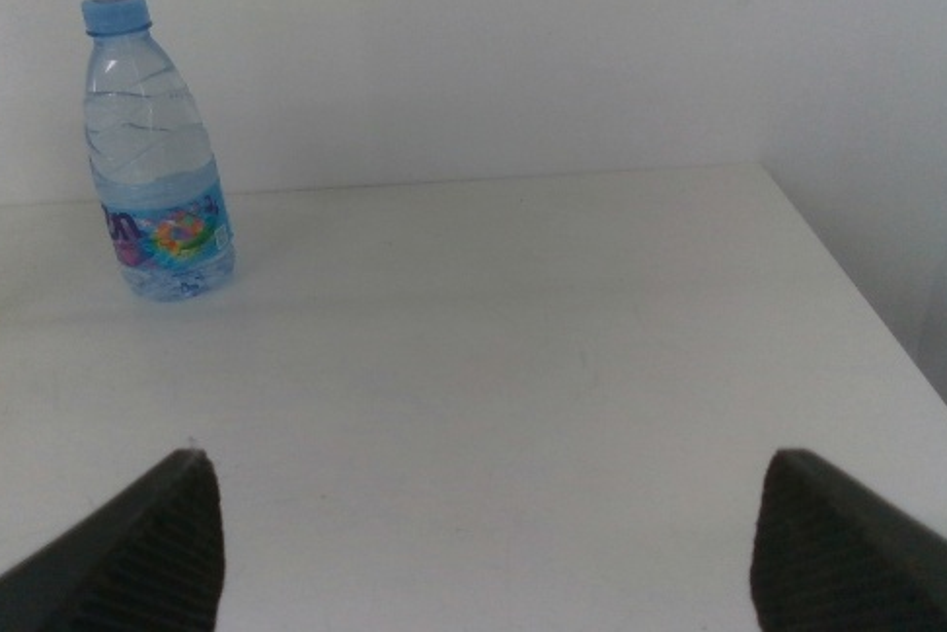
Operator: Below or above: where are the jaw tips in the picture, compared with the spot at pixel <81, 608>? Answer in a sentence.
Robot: In the picture, the jaw tips are above the spot at pixel <81, 608>.
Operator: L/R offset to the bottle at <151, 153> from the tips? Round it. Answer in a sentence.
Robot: Seen from the wrist camera, the bottle at <151, 153> is offset from the fingertips by 16 cm to the left.
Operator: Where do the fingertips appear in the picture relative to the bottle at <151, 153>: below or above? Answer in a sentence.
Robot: In the picture, the fingertips are below the bottle at <151, 153>.
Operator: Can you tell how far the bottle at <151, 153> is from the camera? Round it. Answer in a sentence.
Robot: Judging by eye, the bottle at <151, 153> is 48 cm from the camera.
